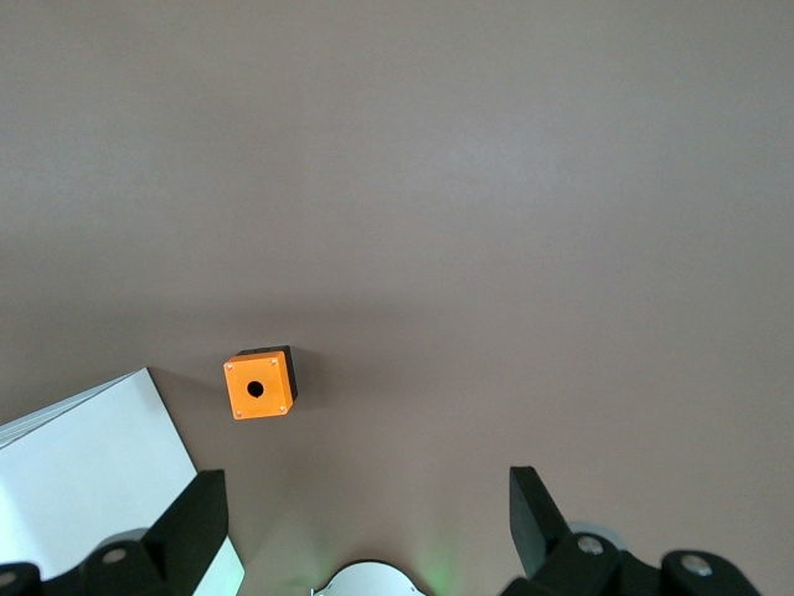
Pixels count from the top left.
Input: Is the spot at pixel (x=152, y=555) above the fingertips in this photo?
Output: no
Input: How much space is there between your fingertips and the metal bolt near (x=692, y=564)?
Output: 9.8 centimetres
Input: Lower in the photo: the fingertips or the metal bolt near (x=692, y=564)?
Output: the metal bolt near (x=692, y=564)
